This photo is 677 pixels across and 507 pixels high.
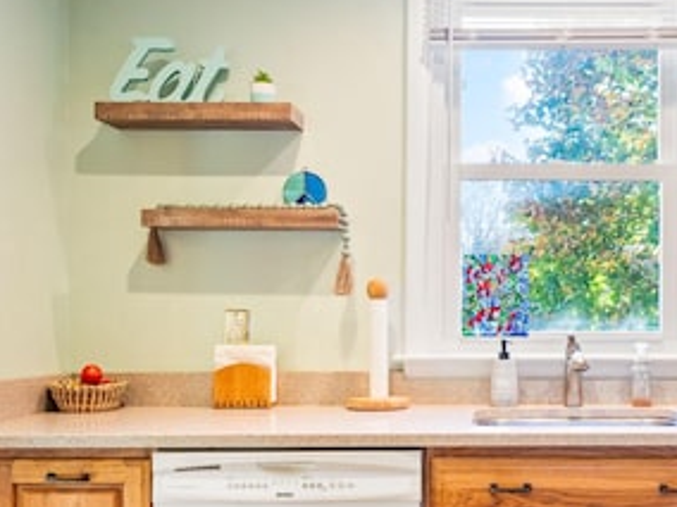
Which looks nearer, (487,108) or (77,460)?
(77,460)

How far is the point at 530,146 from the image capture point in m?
2.92

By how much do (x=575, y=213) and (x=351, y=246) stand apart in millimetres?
703

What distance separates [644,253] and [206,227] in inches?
52.5

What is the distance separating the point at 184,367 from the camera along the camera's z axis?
2978 mm

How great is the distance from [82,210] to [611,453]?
1.77 meters

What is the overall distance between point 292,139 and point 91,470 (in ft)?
3.85

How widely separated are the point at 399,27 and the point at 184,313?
1091 millimetres

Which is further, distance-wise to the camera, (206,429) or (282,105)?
(282,105)

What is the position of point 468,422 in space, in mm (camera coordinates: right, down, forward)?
(339, 442, 2428)

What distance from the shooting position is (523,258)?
115 inches

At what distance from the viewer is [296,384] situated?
2905mm

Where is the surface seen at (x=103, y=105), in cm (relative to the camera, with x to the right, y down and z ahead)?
(-66, -42, 289)

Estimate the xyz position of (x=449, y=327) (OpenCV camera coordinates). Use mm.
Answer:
(344, 229, 2905)

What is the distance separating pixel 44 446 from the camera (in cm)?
230

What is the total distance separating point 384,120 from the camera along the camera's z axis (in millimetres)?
2935

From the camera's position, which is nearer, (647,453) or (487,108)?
(647,453)

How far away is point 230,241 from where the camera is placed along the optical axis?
9.79 ft

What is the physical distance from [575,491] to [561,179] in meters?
1.10

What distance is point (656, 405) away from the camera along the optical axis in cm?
272

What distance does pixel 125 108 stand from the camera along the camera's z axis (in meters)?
2.88
